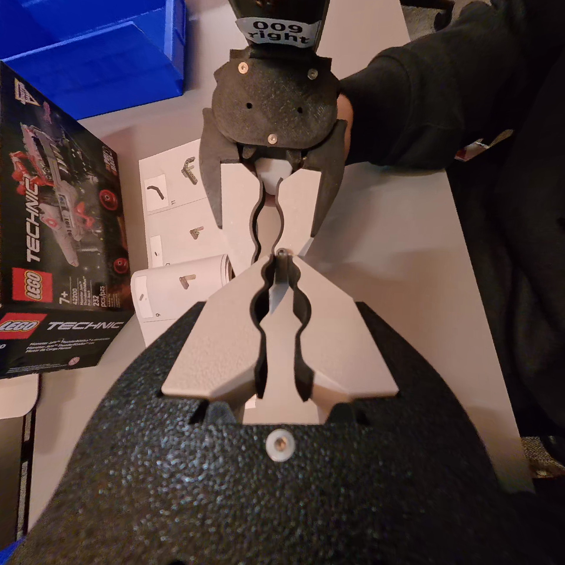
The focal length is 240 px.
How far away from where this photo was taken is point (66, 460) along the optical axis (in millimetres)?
309

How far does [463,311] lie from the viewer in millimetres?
256

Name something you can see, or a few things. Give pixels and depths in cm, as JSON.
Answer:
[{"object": "small dark grey lego pin", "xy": [281, 263], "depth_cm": 15.1}, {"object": "pale grey table", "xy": [382, 275], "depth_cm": 27.8}, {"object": "bin", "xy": [91, 55], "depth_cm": 30.5}, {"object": "open instruction booklet", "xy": [180, 244], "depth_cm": 32.9}, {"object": "lego box", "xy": [61, 214], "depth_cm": 26.1}, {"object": "black sleeve", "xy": [428, 101], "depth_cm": 22.3}]

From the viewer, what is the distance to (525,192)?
227mm

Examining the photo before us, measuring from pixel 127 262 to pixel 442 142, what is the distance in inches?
16.35

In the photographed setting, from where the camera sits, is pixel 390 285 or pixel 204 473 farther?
pixel 390 285

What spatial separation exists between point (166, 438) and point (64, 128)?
1.354 ft

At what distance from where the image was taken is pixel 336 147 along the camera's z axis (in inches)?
5.77

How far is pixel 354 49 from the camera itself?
13.06 inches

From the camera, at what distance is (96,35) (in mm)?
282

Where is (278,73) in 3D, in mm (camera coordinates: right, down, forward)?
(-2, -120, 137)

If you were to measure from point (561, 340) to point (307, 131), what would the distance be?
0.933 ft

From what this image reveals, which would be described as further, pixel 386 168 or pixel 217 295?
pixel 386 168

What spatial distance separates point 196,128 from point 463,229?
39.3 cm

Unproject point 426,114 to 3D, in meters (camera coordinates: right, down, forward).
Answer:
(0.138, -0.161, 0.228)

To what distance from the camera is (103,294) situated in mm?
286

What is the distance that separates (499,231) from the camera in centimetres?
25.9
